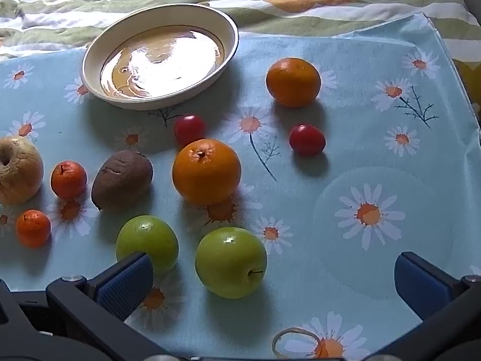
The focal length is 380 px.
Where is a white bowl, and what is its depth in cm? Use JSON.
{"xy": [203, 17], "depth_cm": 48.2}
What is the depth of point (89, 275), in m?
0.299
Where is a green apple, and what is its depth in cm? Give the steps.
Location: (231, 257)
Endpoints: (195, 262), (266, 262)
Span in the image = 266 - 195 = 71 px
Actual span: about 5.3 cm
Depth = focal length * actual span / span in the image = 380 * 5.3 / 71 = 28.4 cm
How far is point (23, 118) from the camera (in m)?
0.414
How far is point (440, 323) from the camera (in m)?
0.069
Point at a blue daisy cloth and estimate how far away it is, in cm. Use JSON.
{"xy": [403, 177], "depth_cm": 35.6}
